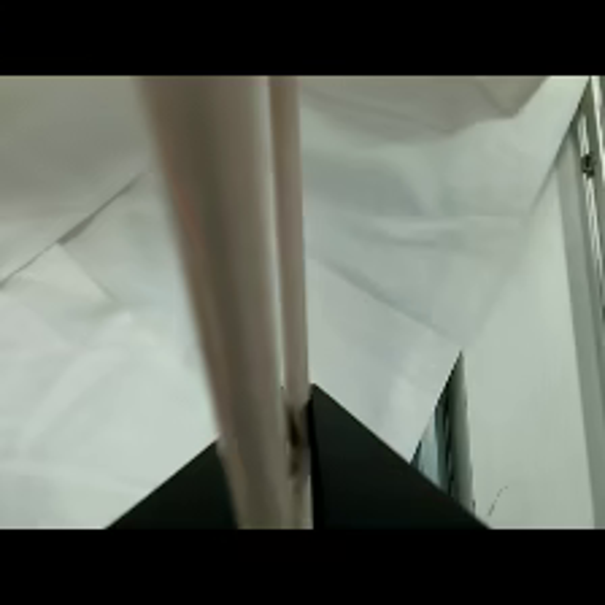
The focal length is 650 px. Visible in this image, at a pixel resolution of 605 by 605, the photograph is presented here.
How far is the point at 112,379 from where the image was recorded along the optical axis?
0.255 m

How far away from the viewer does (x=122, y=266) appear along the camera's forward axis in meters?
0.263

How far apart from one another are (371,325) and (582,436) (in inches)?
4.50

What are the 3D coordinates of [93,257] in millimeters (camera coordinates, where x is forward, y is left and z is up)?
(261, 76, 22)

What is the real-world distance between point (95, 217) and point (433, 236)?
15.0 centimetres

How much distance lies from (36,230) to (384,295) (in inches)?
5.85

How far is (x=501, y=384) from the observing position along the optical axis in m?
0.296

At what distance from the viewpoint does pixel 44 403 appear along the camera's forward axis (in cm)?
24.7

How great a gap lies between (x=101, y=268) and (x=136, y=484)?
8.6 cm

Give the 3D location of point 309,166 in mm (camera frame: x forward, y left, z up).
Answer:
(290, -12, 66)

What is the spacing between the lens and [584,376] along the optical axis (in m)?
0.308

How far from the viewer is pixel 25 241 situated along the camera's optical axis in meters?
0.255

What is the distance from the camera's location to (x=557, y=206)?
31.9 cm

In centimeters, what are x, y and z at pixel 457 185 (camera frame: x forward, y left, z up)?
(30.6, -8.3, 6.1)

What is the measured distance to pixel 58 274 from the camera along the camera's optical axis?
0.841 feet

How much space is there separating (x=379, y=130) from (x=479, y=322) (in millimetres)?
100

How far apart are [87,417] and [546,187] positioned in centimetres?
23.9

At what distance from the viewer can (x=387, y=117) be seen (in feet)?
0.992
